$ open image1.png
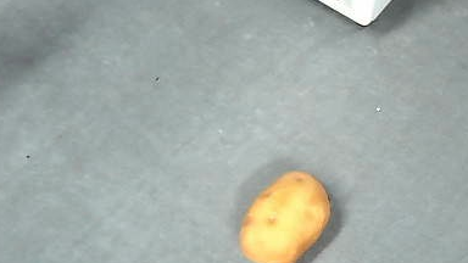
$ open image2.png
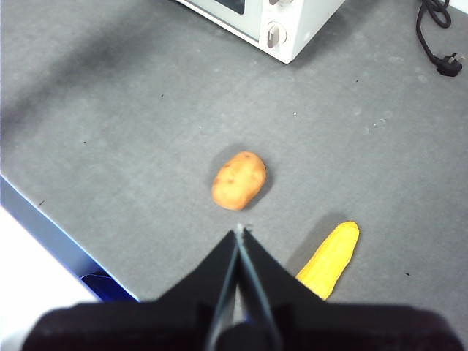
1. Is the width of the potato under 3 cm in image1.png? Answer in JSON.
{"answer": false}
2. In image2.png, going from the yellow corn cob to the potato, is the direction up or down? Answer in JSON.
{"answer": "up"}
